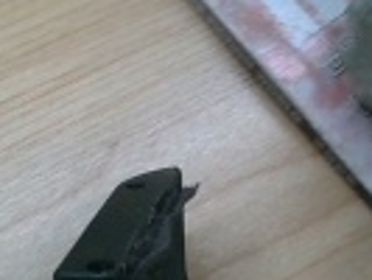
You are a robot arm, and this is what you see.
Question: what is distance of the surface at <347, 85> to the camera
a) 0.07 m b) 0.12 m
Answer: b) 0.12 m

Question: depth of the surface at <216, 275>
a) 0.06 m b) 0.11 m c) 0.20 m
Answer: b) 0.11 m

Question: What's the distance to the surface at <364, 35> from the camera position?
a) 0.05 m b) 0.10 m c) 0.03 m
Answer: b) 0.10 m

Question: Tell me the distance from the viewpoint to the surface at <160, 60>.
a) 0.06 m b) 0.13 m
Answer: b) 0.13 m

